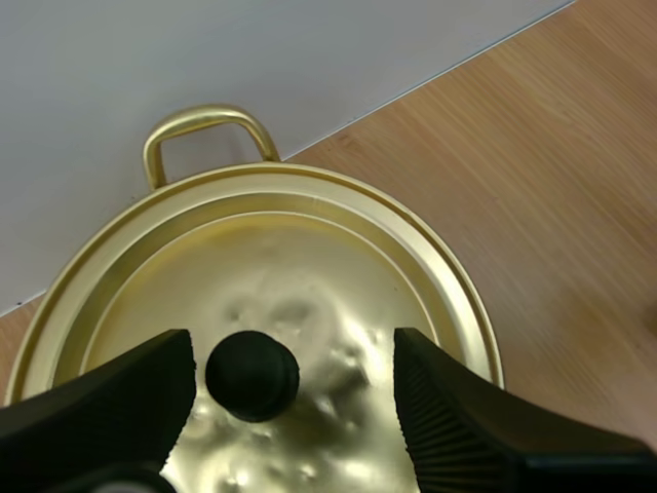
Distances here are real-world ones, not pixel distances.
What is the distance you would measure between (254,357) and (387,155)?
179 millimetres

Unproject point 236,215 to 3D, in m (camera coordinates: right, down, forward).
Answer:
(-0.041, -0.013, 0.166)

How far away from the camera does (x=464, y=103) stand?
0.278 metres

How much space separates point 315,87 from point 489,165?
0.410 feet

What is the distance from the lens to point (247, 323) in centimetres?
14.9

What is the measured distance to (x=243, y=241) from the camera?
0.164 m

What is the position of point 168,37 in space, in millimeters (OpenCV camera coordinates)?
(-60, -75, 142)

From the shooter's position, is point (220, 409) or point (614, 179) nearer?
point (220, 409)

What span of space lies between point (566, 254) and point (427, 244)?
0.131 meters

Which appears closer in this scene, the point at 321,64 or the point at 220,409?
the point at 220,409

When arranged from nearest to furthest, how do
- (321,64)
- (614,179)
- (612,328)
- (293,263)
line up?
(293,263) → (321,64) → (612,328) → (614,179)

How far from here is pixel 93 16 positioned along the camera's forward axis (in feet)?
0.400

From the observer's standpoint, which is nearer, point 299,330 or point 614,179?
point 299,330

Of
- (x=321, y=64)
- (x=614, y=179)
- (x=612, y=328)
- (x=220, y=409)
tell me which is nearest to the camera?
(x=220, y=409)

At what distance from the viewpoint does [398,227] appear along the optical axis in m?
0.164

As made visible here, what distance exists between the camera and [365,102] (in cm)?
25.8

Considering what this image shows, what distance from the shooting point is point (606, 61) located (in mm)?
295

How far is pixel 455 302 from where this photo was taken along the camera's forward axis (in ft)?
0.503

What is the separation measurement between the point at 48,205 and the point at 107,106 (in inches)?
2.30

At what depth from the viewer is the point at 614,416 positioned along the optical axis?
210 millimetres

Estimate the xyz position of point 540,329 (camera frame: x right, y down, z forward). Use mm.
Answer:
(116, 47, 225)

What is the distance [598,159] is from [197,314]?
269 mm

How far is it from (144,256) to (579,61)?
0.324 meters
